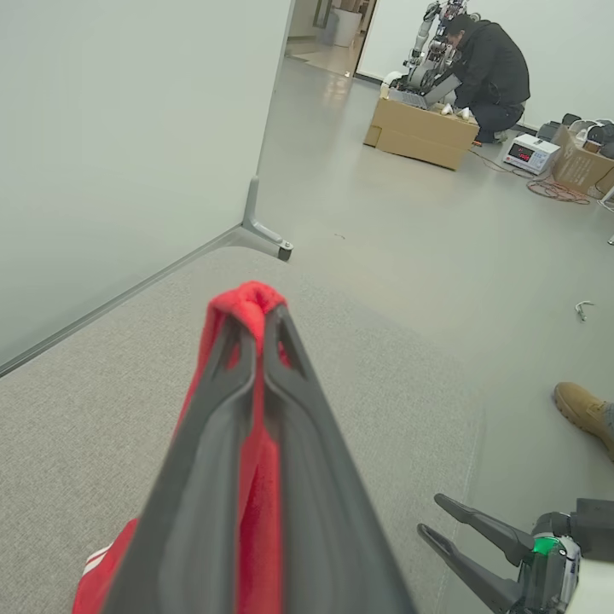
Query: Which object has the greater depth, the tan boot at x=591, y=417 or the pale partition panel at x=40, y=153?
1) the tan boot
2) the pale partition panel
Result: 1
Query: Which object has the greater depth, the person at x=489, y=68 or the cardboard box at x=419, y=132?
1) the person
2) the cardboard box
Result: 1
